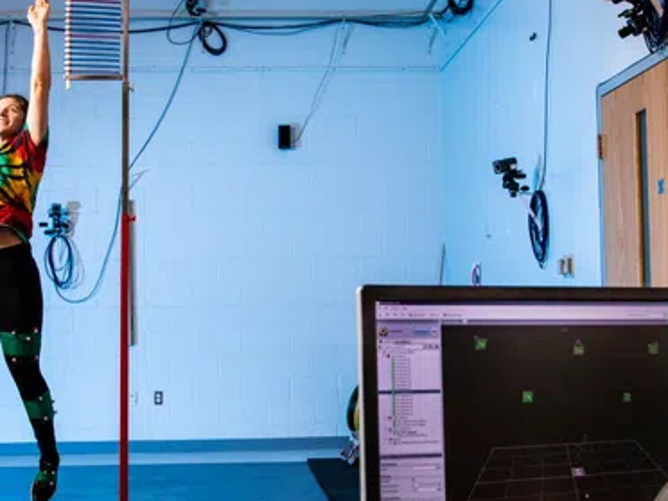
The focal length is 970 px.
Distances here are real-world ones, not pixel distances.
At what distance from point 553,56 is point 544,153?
52cm

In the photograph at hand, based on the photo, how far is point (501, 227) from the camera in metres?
6.12

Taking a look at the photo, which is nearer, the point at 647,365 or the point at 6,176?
the point at 647,365

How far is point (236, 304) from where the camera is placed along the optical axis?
25.1 ft

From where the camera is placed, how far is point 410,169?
25.8 feet

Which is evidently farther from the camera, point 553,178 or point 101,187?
point 101,187

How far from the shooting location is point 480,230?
667 centimetres

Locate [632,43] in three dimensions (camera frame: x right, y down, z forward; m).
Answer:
(1.26, -0.87, 4.16)

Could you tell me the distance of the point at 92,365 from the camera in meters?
7.53

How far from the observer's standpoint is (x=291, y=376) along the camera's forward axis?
7646 mm

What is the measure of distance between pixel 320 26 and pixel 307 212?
150 centimetres

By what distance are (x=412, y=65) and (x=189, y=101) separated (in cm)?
181

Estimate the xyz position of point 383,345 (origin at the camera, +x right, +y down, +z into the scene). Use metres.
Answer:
(0.06, 0.12, 1.24)

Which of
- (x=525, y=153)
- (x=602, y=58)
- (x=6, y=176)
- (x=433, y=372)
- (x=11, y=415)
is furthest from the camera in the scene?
(x=11, y=415)

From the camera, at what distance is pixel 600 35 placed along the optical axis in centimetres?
449

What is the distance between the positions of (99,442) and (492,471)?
669cm

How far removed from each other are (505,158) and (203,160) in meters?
2.68

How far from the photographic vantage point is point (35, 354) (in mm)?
3582

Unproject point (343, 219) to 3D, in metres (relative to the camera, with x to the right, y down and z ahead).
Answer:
(0.08, -0.24, 7.78)

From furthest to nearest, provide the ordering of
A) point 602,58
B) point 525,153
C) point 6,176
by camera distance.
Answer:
point 525,153, point 602,58, point 6,176

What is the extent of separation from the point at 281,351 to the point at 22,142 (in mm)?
4326

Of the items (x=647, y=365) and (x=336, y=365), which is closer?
(x=647, y=365)

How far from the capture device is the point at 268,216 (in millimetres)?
7699
